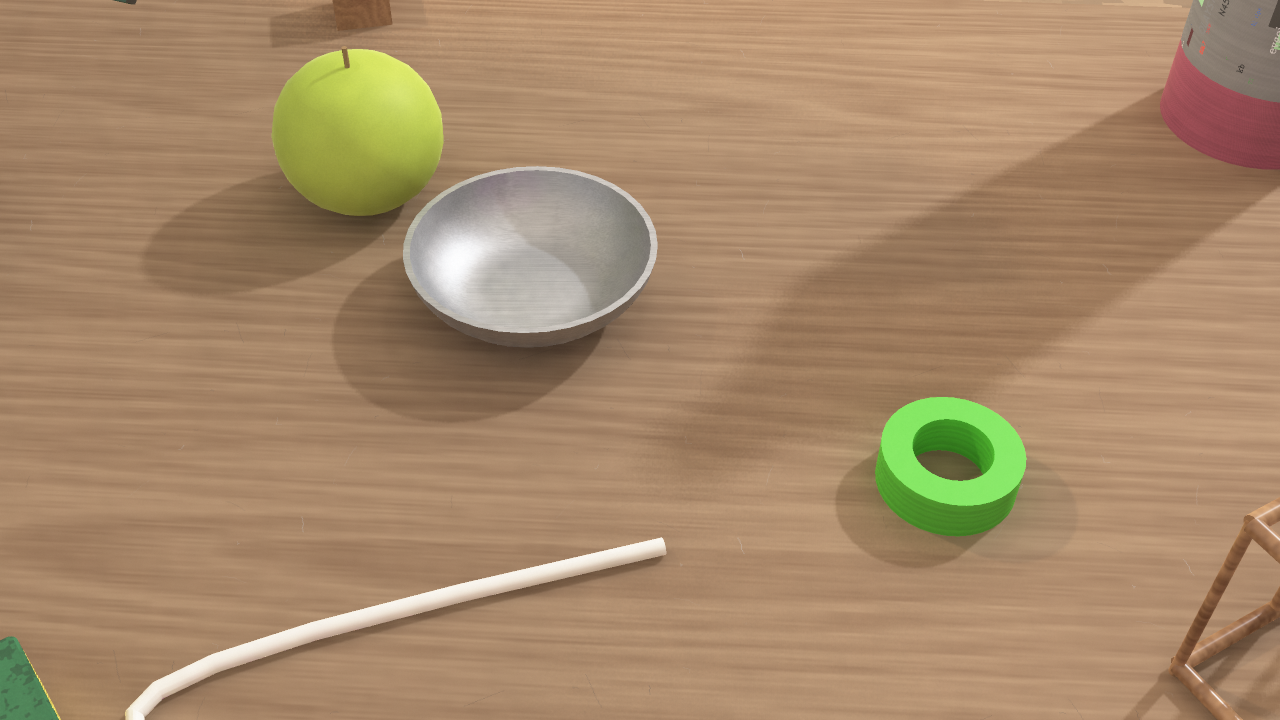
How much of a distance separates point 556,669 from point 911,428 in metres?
0.171

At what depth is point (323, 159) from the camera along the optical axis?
620mm

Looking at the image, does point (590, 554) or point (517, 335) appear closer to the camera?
point (590, 554)

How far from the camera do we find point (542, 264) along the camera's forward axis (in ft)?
2.096

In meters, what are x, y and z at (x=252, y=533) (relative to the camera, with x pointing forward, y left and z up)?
(0.534, 0.150, -0.067)

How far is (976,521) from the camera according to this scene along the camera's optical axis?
0.530 m

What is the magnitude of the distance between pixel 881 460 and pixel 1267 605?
14.9 centimetres

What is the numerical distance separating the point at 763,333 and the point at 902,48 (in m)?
0.248

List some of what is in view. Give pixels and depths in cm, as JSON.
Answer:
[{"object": "bowl", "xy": [530, 255], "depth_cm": 64.3}]

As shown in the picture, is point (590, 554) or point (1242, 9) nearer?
point (590, 554)

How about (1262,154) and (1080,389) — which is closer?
(1080,389)

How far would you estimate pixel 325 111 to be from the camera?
2.021ft

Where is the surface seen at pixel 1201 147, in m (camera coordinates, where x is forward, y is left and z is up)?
(0.708, -0.288, 0.109)

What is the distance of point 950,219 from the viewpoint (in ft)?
2.199

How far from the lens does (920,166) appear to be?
0.699 meters

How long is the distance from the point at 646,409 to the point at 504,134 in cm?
20.6

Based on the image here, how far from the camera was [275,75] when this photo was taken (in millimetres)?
752

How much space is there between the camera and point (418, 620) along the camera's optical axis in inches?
19.95
